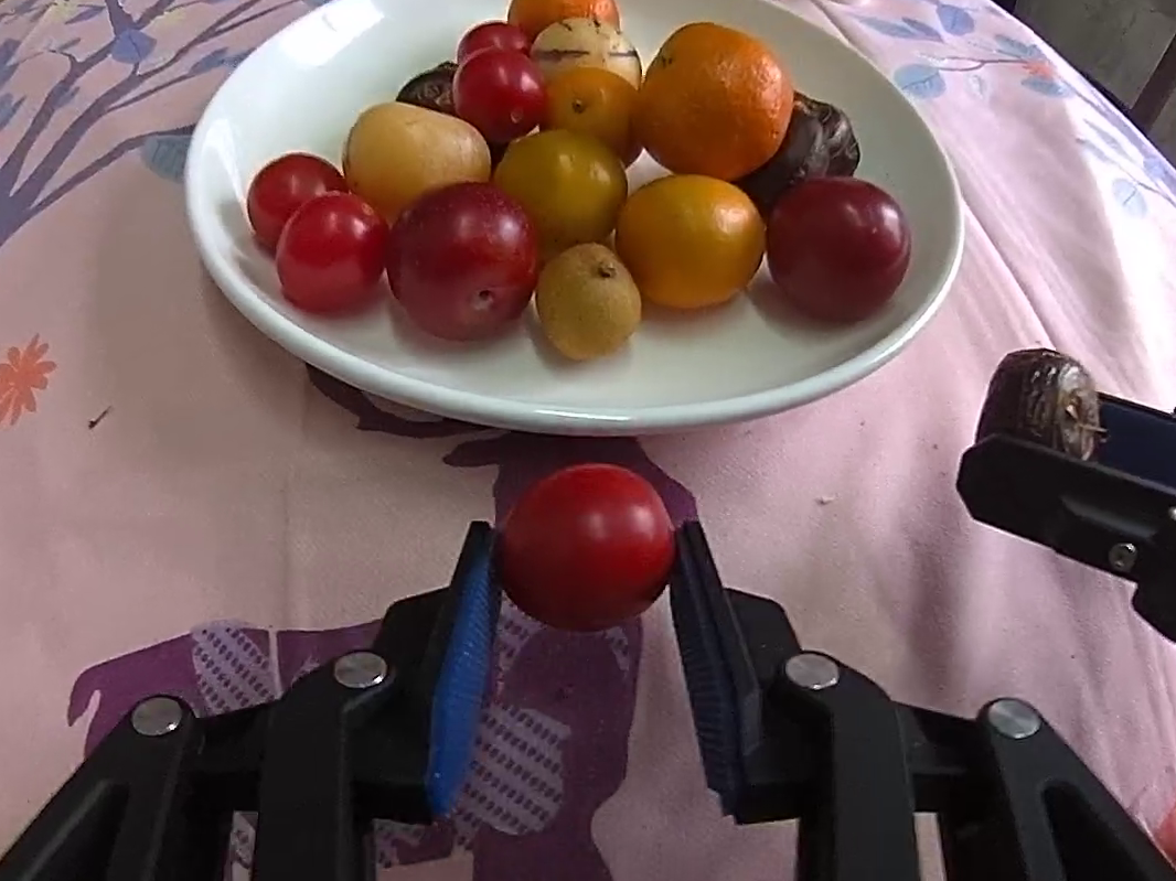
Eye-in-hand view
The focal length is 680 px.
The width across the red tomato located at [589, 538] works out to 30 millimetres.
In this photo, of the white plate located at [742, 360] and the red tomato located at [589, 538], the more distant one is the white plate.
